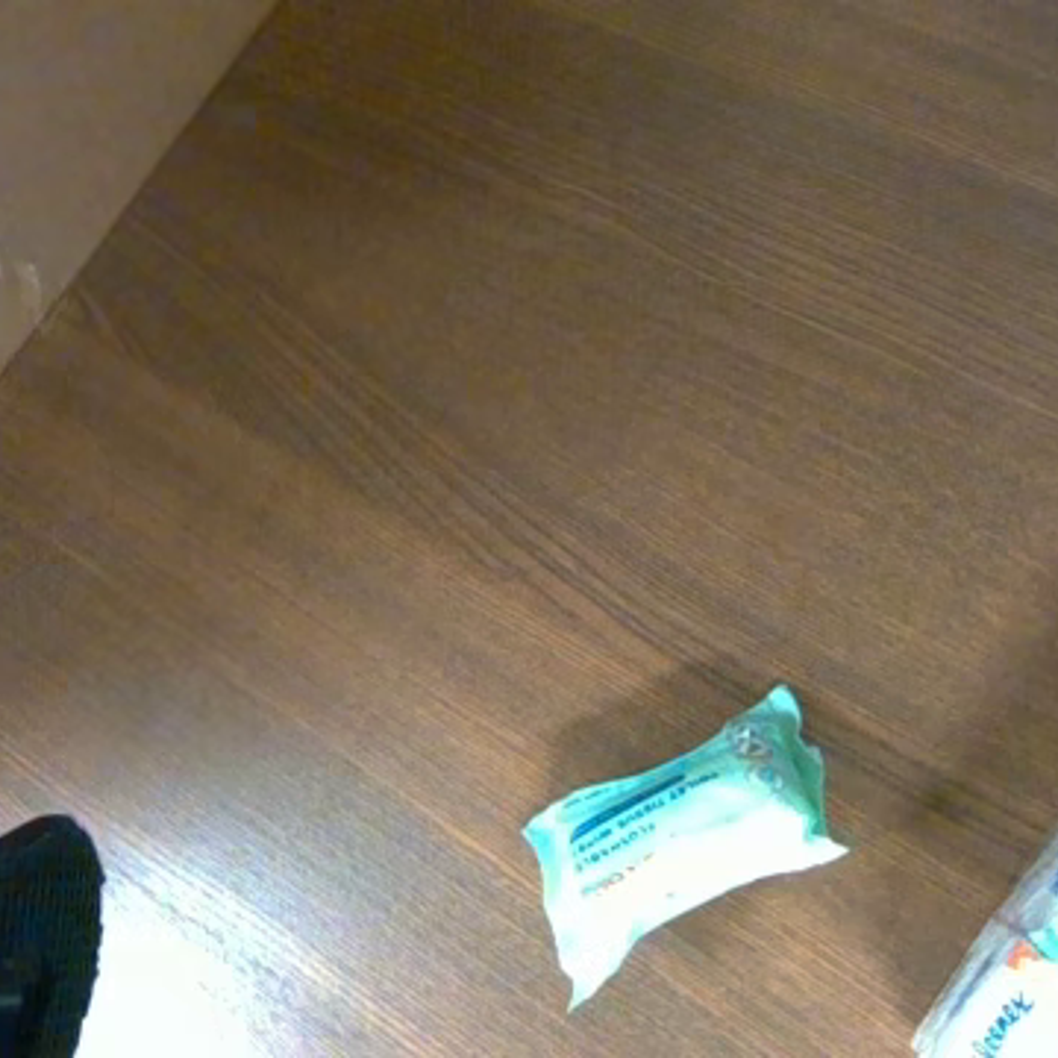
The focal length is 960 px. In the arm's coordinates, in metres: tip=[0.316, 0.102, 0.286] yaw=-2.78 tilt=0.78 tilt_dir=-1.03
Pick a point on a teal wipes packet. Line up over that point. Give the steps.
Teal wipes packet: at (668, 836)
Where the gripper would land: (757, 846)
Offset right in the image ≈ -0.031 m
Offset up in the image ≈ 0.003 m
Image right, in the arm's axes = (cos(yaw), sin(yaw)) = (cos(-2.78), sin(-2.78)) = (-0.935, -0.354)
Image up, in the arm's axes = (-sin(yaw), cos(yaw)) = (0.354, -0.935)
Move = offset right · image right + offset up · image up = -0.031 · (-0.935, -0.354) + 0.003 · (0.354, -0.935) = (0.030, 0.008) m
Target = tip + move = (0.316, 0.102) + (0.030, 0.008) = (0.346, 0.110) m
Distance to move = √(0.030² + 0.008²) = 0.031 m
Lined up already (within 0.02 m)? 0.031 ≥ 0.02, so no
